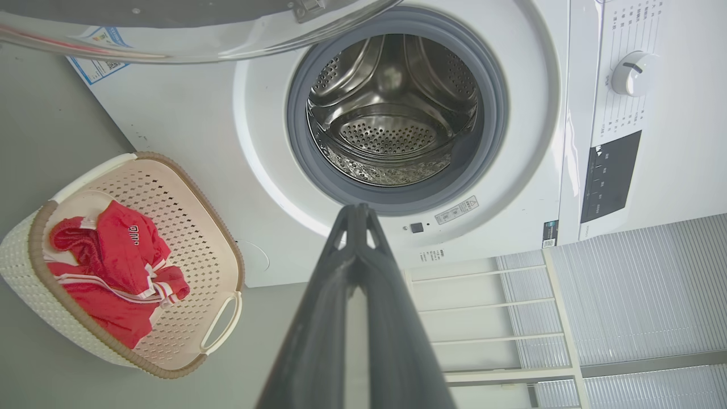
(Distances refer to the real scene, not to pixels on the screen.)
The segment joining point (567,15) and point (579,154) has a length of 8.1 inches.
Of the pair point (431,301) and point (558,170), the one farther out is point (431,301).
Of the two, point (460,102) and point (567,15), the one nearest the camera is point (567,15).
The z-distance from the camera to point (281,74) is 16.6 inches.
